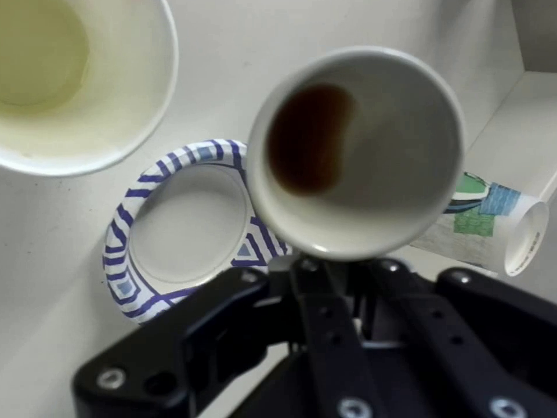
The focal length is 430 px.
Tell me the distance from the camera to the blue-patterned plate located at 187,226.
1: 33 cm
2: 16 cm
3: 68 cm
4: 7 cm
1
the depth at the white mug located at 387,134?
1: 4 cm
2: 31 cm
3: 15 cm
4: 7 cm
3
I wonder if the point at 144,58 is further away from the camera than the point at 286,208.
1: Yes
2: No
1
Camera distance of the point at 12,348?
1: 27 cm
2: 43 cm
1
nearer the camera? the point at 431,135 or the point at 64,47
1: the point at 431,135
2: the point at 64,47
1
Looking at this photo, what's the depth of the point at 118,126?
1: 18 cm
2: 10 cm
1
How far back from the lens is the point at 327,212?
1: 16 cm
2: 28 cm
1
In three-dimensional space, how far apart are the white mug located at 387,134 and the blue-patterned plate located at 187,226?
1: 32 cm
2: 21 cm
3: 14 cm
2
